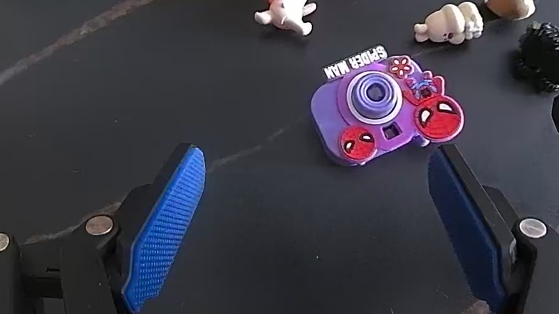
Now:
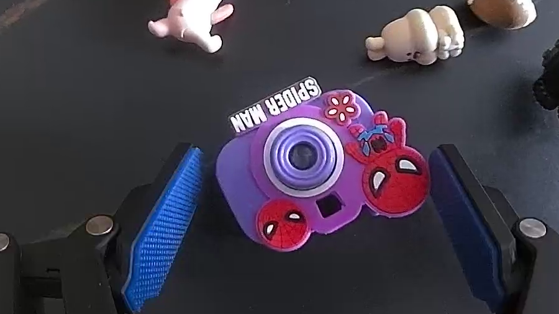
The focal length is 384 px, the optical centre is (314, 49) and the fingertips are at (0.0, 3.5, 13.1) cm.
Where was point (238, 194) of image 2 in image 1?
[327, 122]
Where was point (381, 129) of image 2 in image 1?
[427, 82]
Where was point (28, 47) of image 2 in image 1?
[137, 36]
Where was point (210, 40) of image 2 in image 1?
[303, 25]
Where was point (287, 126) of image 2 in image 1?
[365, 74]
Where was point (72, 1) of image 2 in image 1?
[176, 1]
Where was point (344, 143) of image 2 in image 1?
[402, 89]
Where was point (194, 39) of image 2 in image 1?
[291, 25]
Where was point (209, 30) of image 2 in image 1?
[301, 19]
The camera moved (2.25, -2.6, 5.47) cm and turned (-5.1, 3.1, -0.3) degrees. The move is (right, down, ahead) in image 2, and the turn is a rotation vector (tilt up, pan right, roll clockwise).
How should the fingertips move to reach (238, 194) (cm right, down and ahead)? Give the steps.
In image 1: (327, 122)
Lens distortion: small
With the camera's turn undone = (327, 122) rotated by (5.1, -3.1, 0.3) degrees = (306, 87)
Shift in y = 87 − 194 = -107 px
Pixels from centre = 87 − 49 = 38 px
Depth = (focal length × move down − pixels from centre × move ahead) / shift = (384 × (-2.6) − 38 × 5.47) / (-107) = (-998.4 − 207.86) / (-107) = -1206.26 / (-107) = 11.3 cm
Right of the camera ≈ -2.4 cm
Down from the camera ≈ 4.6 cm
Offset = (right, down, depth) − fingertips = (-2.4, 4.6, 11.3) − (0.0, 3.5, 13.1) = (-2.4, 1.1, -1.8) cm
Between the fingers? maybe
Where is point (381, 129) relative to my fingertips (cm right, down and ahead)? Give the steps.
In image 1: (427, 82)
Lens distortion: small
With the camera's turn undone = (427, 82) rotated by (5.1, -3.1, 0.3) degrees = (404, 48)
Shift in y = 48 − 129 = -81 px
Pixels from centre = 48 − 49 = -1 px
Depth = (focal length × move down − pixels from centre × move ahead) / shift = (384 × (-2.6) − (-1) × 5.47) / (-81) = (-998.4 − (-5.47)) / (-81) = -992.93 / (-81) = 12.3 cm
Right of the camera = (x − centre x) × depth / focal length = (381 − 314) × 12.3 / 384 = 2.1 cm
Down from the camera = (y − centre y) × depth / focal length = (129 − 49) × 12.3 / 384 = 2.6 cm
Offset = (right, down, depth) − fingertips = (2.1, 2.6, 12.3) − (0.0, 3.5, 13.1) = (2.1, -0.9, -0.8) cm
Between the fingers? maybe
